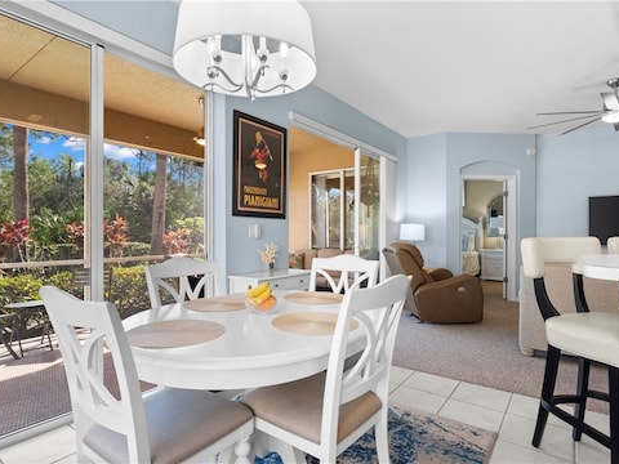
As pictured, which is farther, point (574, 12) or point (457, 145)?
point (457, 145)

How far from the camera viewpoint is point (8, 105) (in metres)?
1.88

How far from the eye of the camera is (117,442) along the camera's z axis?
3.48 ft

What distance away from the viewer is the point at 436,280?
15.9ft

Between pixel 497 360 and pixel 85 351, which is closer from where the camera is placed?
pixel 85 351

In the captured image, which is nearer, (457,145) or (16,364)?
(16,364)

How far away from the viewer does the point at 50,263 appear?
2.07m

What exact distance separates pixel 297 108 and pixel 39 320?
281 centimetres

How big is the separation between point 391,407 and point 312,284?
90 centimetres

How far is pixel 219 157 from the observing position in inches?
115

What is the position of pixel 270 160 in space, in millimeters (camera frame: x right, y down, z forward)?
(-366, -660, 3372)

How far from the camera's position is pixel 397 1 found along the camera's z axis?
100 inches

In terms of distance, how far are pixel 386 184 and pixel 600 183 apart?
10.5ft

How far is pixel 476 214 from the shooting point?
8.11 meters

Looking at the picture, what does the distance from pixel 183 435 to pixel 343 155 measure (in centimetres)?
620

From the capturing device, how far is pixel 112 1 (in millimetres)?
2150

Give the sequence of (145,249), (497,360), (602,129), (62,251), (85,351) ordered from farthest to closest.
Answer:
(602,129) → (497,360) → (145,249) → (62,251) → (85,351)

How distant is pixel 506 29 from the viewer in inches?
115

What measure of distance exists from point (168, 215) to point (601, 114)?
4.72 meters

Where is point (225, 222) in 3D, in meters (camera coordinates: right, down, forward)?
(-0.68, -0.08, 2.92)

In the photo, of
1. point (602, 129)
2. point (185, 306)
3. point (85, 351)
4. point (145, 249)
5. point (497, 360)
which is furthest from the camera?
point (602, 129)

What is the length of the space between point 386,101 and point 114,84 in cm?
318

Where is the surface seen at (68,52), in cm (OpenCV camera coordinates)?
(-141, -105, 210)
